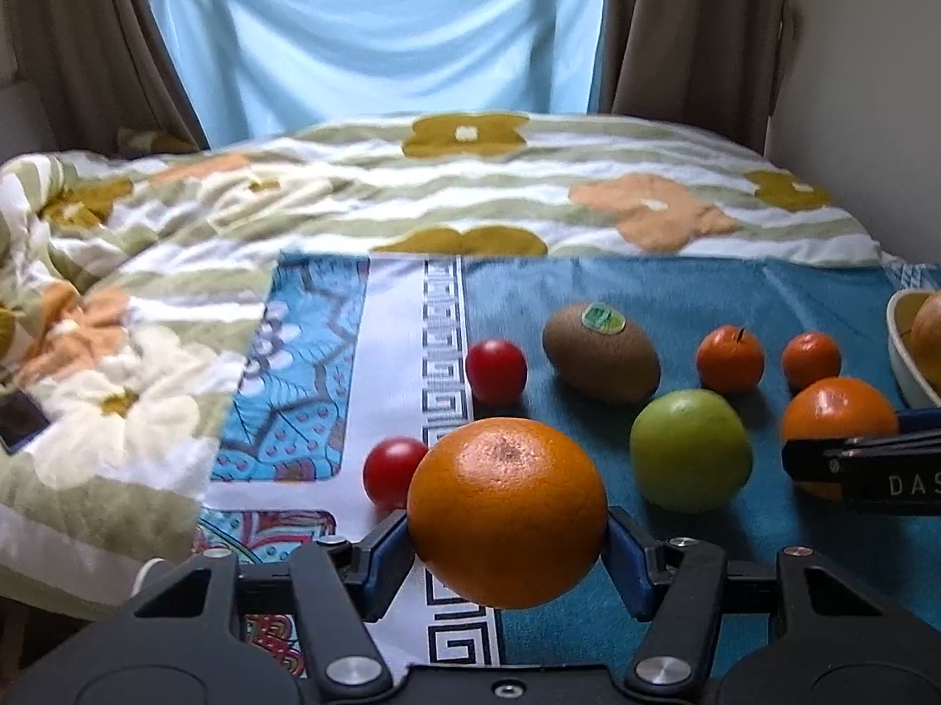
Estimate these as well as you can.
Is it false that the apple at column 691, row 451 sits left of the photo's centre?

yes

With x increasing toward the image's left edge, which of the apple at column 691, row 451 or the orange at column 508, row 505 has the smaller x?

the apple

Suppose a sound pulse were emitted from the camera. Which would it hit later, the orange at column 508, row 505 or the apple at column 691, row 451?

the apple

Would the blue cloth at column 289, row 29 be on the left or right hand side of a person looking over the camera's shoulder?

left

